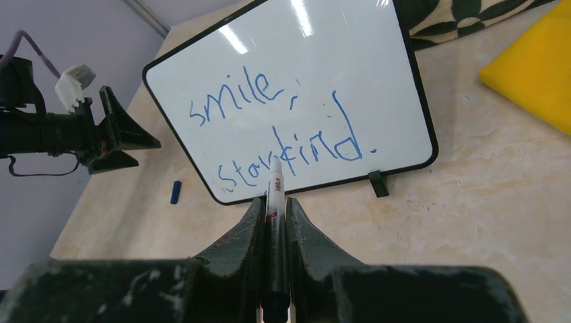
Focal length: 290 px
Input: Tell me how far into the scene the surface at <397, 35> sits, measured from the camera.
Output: about 24.8 centimetres
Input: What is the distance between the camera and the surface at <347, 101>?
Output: about 29.0 centimetres
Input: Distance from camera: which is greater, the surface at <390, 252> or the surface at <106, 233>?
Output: the surface at <106, 233>
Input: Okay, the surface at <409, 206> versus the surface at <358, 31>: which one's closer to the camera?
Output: the surface at <358, 31>
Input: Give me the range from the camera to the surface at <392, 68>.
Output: about 26.2 centimetres
